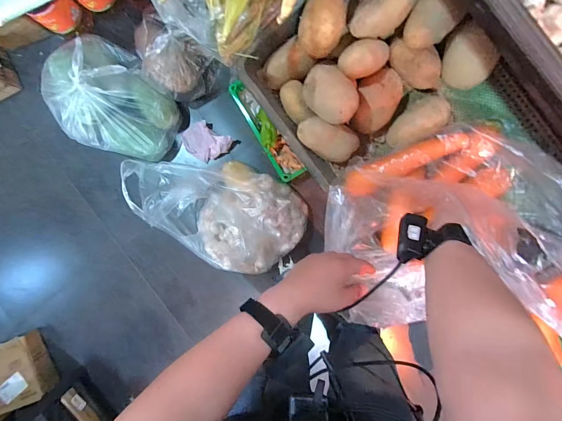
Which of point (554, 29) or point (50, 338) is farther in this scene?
point (50, 338)

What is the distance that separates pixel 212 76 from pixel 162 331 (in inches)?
43.36

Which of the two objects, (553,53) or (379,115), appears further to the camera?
(379,115)

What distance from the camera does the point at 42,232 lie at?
142.5cm

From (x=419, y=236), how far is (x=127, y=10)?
137.6 centimetres

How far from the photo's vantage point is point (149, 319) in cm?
143.8

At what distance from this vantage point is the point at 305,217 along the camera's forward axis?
1.24 m

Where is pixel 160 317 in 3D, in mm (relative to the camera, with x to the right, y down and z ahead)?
(-548, 485, 1440)

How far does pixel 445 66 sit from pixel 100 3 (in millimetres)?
1198

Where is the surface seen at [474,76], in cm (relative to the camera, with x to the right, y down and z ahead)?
(31.7, -22.2, 56.7)

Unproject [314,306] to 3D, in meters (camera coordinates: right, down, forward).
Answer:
(0.043, 0.127, 0.433)

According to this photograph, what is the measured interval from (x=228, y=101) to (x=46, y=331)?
1.25m

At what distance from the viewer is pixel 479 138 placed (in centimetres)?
54.8

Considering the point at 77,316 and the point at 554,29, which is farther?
the point at 77,316

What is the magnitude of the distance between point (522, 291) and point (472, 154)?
263 mm

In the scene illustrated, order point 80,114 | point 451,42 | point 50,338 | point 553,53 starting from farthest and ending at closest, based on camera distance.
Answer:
point 50,338
point 80,114
point 451,42
point 553,53

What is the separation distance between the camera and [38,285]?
142.1 cm

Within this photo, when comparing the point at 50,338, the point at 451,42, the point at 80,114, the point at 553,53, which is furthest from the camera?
the point at 50,338

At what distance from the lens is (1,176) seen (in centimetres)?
136.7

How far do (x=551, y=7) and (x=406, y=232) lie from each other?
277mm

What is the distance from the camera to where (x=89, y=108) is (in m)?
1.07

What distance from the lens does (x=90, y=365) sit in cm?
137.0

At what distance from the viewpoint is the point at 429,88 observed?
2.022 ft
